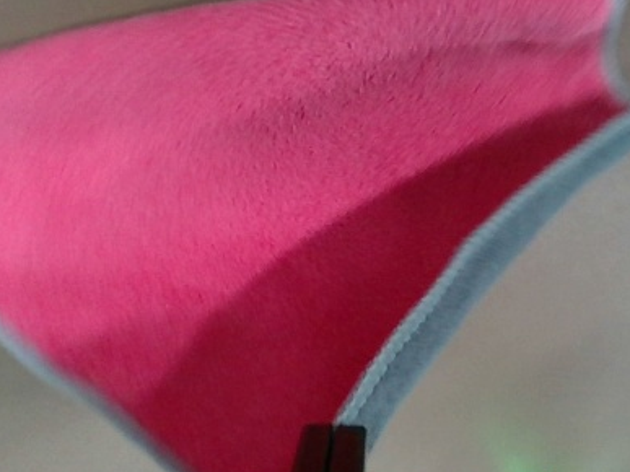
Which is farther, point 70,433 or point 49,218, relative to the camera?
point 70,433

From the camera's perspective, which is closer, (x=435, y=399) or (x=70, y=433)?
(x=70, y=433)

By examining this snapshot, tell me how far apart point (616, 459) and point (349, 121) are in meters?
0.446

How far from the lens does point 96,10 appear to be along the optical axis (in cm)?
18.8

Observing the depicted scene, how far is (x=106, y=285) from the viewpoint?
0.237 metres

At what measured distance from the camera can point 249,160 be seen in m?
0.228

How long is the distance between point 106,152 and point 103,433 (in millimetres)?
138

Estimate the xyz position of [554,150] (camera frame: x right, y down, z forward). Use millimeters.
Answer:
(104, -37, 264)

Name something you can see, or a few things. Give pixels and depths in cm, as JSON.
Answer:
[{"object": "towel", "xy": [262, 166], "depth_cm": 23.1}]

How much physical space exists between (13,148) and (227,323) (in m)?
0.102

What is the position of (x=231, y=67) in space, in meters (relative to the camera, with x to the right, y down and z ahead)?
(-0.026, -0.054, 0.205)

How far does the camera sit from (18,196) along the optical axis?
0.210 metres

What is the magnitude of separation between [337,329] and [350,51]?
0.383 ft

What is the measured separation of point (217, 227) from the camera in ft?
0.781

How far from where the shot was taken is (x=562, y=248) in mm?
325

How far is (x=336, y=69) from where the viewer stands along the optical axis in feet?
0.710

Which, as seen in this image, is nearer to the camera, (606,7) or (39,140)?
(39,140)

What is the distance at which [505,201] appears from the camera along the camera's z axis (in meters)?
0.265
